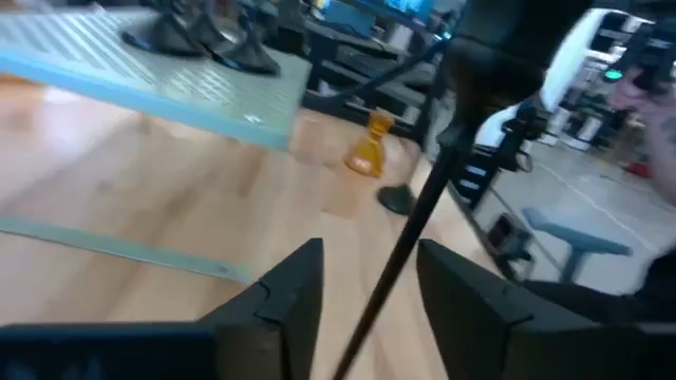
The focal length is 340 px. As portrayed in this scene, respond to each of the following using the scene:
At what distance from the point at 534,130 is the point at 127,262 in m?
0.858

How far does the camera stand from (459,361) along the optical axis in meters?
0.077

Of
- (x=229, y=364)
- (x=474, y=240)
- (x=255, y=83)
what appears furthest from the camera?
(x=474, y=240)

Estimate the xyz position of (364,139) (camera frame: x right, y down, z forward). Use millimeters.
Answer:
(39, -89, 568)

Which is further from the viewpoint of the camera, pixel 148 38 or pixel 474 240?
pixel 474 240

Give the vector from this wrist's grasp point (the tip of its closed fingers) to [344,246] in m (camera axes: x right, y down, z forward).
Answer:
(-0.006, 0.042, 0.283)

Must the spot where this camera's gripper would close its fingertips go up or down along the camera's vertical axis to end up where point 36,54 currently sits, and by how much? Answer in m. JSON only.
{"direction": "up", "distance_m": 0.112}

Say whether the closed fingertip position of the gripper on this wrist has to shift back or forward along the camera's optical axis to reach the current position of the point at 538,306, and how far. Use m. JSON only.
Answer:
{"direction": "back", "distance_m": 0.045}

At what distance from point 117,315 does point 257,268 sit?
11.4cm

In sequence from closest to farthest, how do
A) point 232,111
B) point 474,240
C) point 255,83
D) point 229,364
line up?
point 229,364 → point 232,111 → point 255,83 → point 474,240

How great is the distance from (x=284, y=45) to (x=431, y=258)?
0.720 metres

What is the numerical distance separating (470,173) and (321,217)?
0.611 meters

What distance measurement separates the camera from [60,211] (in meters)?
0.303

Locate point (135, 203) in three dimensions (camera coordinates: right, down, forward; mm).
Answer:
(-208, 10, 343)

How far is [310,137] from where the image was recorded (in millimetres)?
644

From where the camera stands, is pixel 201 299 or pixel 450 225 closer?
pixel 201 299

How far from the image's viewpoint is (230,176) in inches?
17.33

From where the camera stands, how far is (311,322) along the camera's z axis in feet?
0.276

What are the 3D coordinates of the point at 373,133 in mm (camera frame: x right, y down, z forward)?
(53, -98, 561)

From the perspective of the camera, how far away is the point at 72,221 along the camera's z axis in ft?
0.977

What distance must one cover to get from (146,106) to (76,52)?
8.2 cm

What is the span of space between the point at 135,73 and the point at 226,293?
0.604ft

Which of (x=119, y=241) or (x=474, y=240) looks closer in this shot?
(x=119, y=241)

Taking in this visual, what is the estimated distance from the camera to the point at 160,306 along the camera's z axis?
25.6 centimetres

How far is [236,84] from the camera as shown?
1.030 ft

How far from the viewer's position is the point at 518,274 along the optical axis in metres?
0.428

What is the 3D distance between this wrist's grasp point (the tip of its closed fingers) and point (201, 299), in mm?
214
